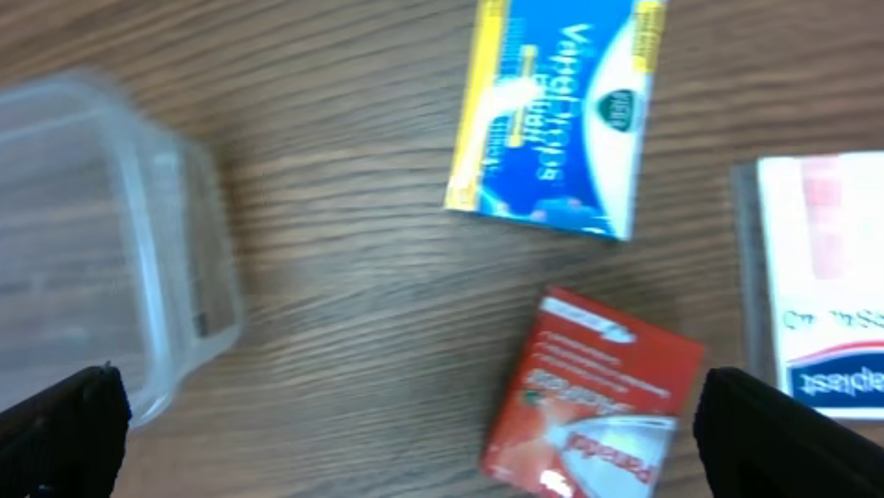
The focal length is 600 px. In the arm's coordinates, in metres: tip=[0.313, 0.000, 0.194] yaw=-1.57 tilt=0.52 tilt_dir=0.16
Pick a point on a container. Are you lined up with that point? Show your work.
Container: pixel (24, 250)
Spot straight below the gripper: (443, 284)
Error right in the image ≈ -0.226 m
Error up in the image ≈ 0.014 m
Image right, in the arm's axes = (cos(yaw), sin(yaw)) = (cos(-1.57), sin(-1.57)) = (0.001, -1.000)
Image up, in the arm's axes = (-sin(yaw), cos(yaw)) = (1.000, 0.001)
Move = error right × image right + error up × image up = -0.226 × (0.001, -1.000) + 0.014 × (1.000, 0.001) = (0.014, 0.226) m
Goal = tip + move = (0.313, 0.000) + (0.014, 0.226) = (0.327, 0.226) m
Length of the move = √(0.014² + 0.226²) = 0.226 m
Lined up (within 0.02 m)? 0.226 ≥ 0.02, so no
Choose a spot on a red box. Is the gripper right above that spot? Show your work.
Red box: pixel (603, 376)
Spot straight below the gripper: (443, 284)
Error right in the image ≈ 0.069 m
Error up in the image ≈ -0.035 m
Image right, in the arm's axes = (cos(yaw), sin(yaw)) = (cos(-1.57), sin(-1.57)) = (0.001, -1.000)
Image up, in the arm's axes = (-sin(yaw), cos(yaw)) = (1.000, 0.001)
Move = error right × image right + error up × image up = 0.069 × (0.001, -1.000) + (-0.035) × (1.000, 0.001) = (-0.035, -0.069) m
Goal = tip + move = (0.313, 0.000) + (-0.035, -0.069) = (0.278, -0.069) m
Length of the move = √((-0.035)² + (-0.069)²) = 0.077 m
Lined up (within 0.02 m)? 0.077 ≥ 0.02, so no
